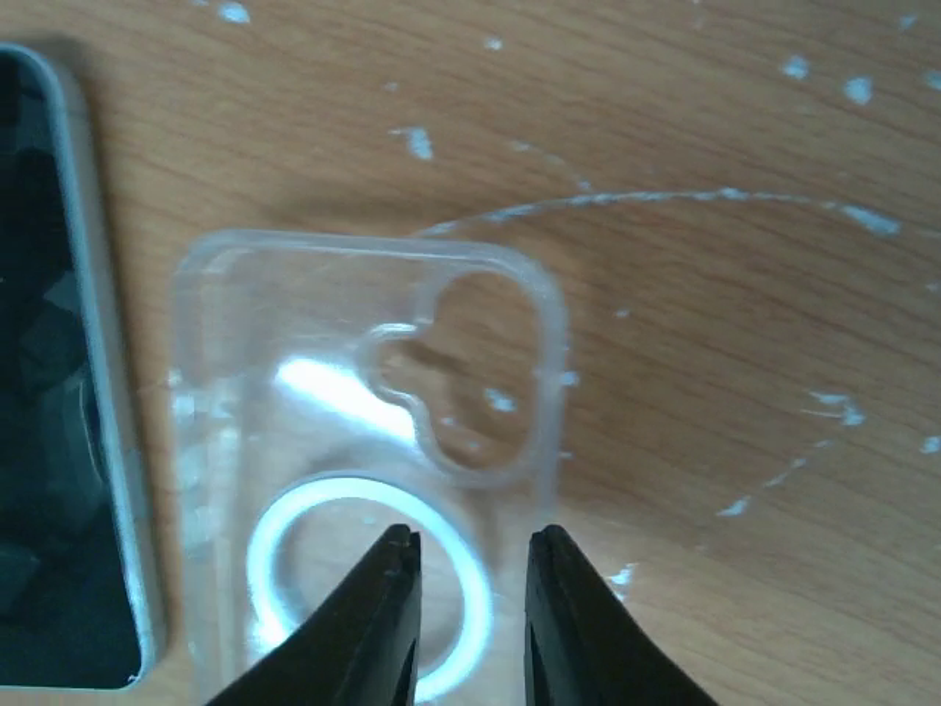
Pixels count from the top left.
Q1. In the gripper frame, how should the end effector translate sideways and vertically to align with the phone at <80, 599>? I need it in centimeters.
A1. Left: 9.6cm, then down: 4.4cm

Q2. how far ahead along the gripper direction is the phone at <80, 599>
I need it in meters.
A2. 0.023m

